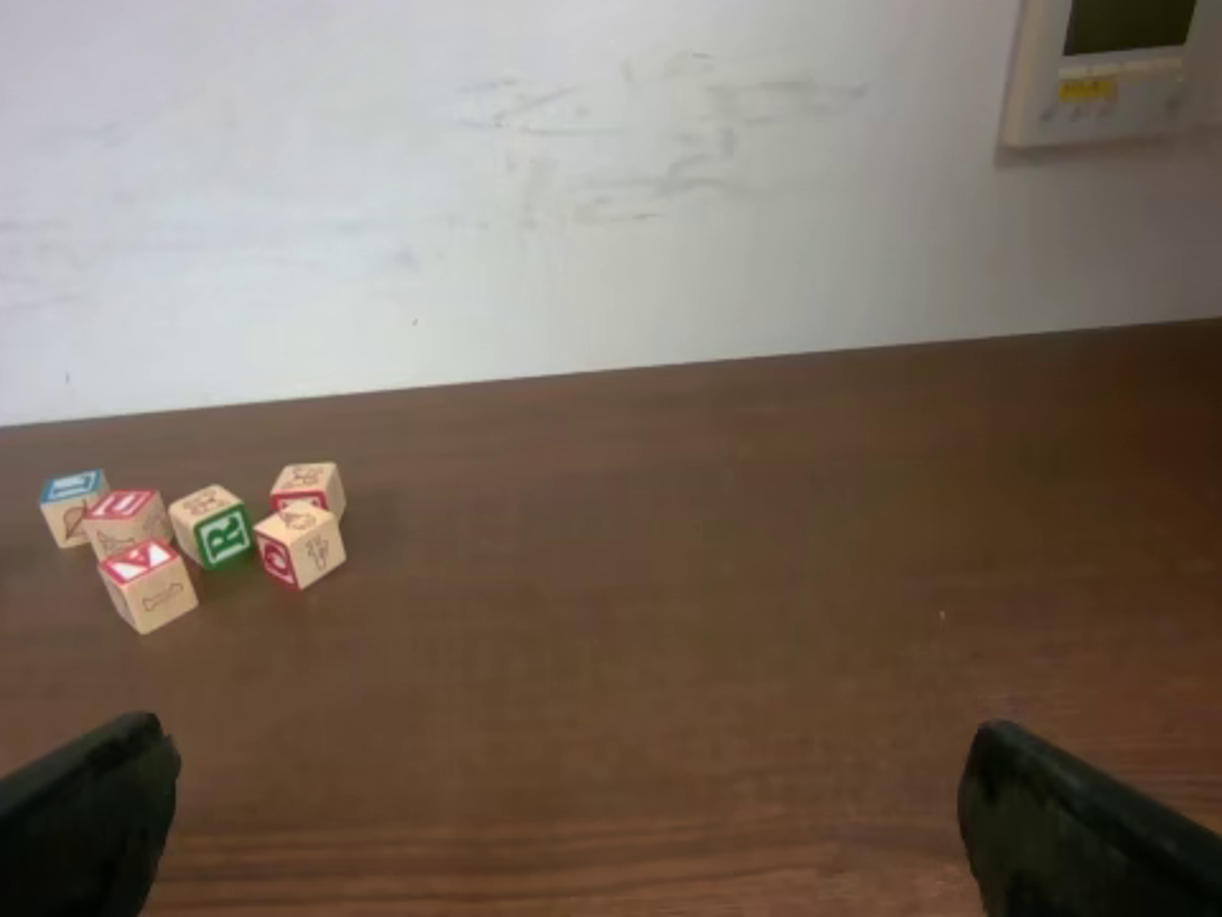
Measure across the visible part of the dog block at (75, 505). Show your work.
Real span ≈ 3.9 cm
Opposite edges: (68, 474), (85, 541)
Apparent span = √((85 - 68)² + (541 - 474)²) = 69 px
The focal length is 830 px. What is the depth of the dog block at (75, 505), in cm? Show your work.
Distance from the camera = focal length × real span / apparent span = 830 × 3.9 / 69 = 46.9 cm
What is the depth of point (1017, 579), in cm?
38.5
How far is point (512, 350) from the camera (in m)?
0.628
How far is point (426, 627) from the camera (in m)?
0.385
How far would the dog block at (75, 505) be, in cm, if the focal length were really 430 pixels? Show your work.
Distance from the camera = focal length × real span / apparent span = 430 × 3.9 / 69 = 24.3 cm
